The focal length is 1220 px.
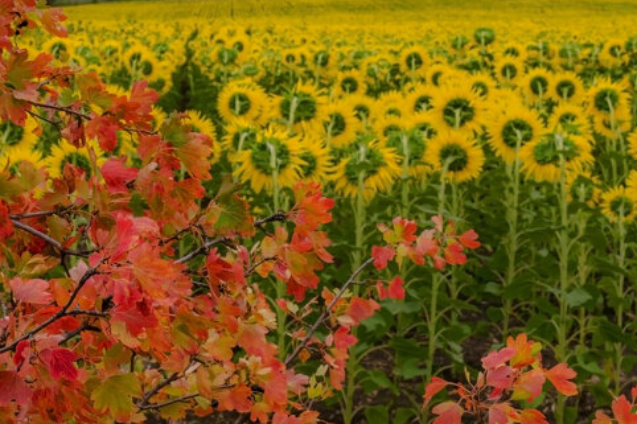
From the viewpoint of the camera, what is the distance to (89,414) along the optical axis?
177 cm

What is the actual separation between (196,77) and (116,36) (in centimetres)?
603

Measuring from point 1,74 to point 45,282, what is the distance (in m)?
0.51

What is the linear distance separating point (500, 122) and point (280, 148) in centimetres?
144

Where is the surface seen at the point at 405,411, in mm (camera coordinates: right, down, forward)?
(416, 966, 5945)

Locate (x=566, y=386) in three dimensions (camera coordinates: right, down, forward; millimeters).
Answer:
(458, 323, 2293)

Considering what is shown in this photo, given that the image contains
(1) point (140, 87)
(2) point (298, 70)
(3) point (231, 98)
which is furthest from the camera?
(2) point (298, 70)

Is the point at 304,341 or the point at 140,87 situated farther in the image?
the point at 304,341

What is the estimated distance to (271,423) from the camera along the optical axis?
2661 millimetres

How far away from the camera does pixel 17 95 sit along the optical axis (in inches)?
80.9

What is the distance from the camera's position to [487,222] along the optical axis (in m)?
6.87

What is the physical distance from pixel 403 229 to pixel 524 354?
475 mm

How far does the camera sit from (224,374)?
2298 mm

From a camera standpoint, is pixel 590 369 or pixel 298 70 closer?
pixel 590 369

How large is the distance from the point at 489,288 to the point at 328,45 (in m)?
8.18

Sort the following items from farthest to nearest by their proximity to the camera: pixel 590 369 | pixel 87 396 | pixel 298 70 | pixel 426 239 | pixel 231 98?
pixel 298 70 → pixel 231 98 → pixel 590 369 → pixel 426 239 → pixel 87 396

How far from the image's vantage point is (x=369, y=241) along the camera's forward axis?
6.16 m

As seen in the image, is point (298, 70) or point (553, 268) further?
point (298, 70)

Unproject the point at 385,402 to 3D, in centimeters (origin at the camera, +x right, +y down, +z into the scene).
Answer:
(36, 103, 663)

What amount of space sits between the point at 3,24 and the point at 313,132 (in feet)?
14.2

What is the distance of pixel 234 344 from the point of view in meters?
2.13

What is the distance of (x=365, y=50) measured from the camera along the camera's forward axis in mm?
12998

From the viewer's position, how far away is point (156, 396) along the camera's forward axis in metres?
2.51
